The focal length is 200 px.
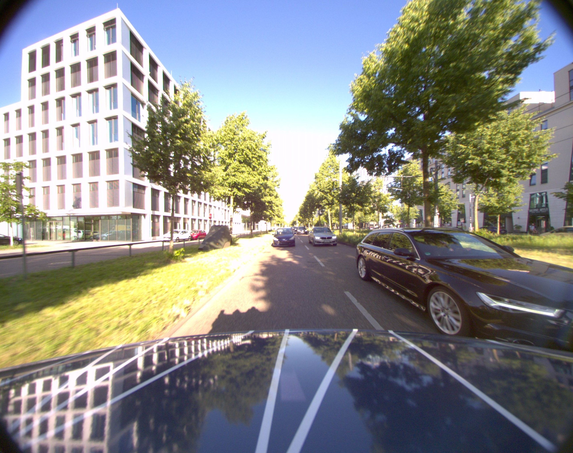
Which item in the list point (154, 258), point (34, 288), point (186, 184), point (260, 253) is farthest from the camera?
point (260, 253)

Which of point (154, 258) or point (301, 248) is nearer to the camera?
point (154, 258)

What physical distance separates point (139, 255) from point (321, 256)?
10.6 metres

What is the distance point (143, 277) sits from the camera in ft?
20.9

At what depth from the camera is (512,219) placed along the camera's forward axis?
123 feet

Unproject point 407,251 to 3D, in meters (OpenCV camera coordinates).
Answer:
(3.00, 0.56, 5.05)

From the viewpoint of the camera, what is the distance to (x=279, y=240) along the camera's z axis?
1522 centimetres

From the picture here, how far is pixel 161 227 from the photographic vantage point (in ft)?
90.6

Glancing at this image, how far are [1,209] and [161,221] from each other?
1272 centimetres

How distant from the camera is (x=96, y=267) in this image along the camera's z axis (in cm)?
787

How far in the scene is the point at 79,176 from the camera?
22994 mm

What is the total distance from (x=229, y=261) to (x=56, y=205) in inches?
1145

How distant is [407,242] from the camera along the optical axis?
477 cm

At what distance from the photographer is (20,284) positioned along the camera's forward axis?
5407mm

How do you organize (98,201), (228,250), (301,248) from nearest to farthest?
(228,250)
(301,248)
(98,201)

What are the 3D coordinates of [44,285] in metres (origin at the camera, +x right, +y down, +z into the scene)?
(-6.65, 1.55, 5.51)

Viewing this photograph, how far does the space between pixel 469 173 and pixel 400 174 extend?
9433mm

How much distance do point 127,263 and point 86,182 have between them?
2197cm

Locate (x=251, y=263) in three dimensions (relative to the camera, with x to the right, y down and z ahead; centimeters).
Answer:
(-167, 163, 932)

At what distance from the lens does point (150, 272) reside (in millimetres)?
6901

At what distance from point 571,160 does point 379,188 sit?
26.6 m

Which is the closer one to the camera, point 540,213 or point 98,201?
point 98,201

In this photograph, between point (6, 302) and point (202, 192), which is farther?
point (202, 192)
